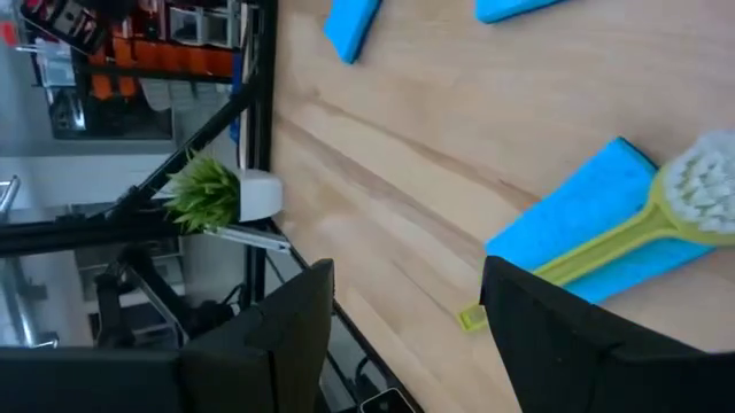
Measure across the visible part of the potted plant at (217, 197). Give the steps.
True size ≈ 15.2 cm
Edge pixels: (173, 188), (279, 210)
Apparent size = √((279 − 173)² + (210 − 188)²) = 108 px
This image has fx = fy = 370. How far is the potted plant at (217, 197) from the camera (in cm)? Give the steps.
Distance = focal length × true size / apparent size = 370 × 15.2 / 108 = 52.1 cm
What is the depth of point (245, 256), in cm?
73.7
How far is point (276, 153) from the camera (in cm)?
59.4
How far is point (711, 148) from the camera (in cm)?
13.3
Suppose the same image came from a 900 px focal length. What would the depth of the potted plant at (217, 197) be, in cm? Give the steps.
Distance = focal length × true size / apparent size = 900 × 15.2 / 108 = 126.7 cm
